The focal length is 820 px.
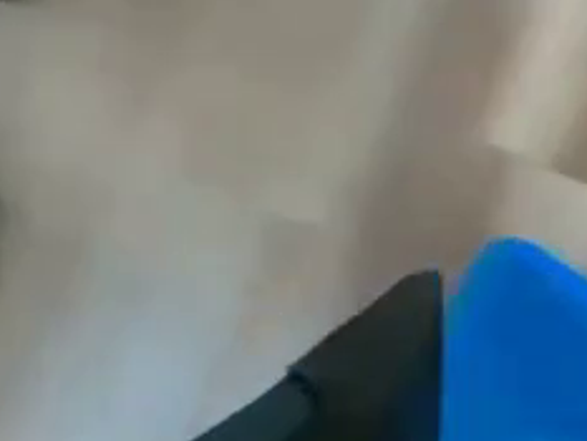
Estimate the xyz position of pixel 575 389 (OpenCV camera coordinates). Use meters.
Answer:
(0.097, 0.059, 0.273)

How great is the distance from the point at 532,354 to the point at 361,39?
0.123 meters

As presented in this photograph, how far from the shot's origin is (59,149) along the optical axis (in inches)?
11.14

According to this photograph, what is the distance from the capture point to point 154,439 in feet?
0.937

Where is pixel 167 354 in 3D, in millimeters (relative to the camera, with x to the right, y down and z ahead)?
(-39, 43, 284)

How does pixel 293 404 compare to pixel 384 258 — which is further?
pixel 384 258

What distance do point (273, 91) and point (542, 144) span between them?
9.3 cm

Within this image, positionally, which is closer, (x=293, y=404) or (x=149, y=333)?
(x=293, y=404)

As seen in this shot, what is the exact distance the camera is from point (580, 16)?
270 mm

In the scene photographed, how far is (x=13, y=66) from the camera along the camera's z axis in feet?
0.926

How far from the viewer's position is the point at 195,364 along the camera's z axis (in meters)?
0.284

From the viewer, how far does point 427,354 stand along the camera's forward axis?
0.276 ft

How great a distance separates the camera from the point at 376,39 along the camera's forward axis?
0.275 metres

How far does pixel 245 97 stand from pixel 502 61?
0.287ft

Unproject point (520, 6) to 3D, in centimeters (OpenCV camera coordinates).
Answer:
(7.8, -7.4, 27.1)

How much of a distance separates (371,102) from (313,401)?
0.214 meters

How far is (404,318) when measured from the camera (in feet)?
0.292

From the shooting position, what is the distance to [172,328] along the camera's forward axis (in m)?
0.284

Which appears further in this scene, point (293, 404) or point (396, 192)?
point (396, 192)

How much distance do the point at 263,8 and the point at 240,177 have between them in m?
0.057

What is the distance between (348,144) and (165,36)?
2.71 inches
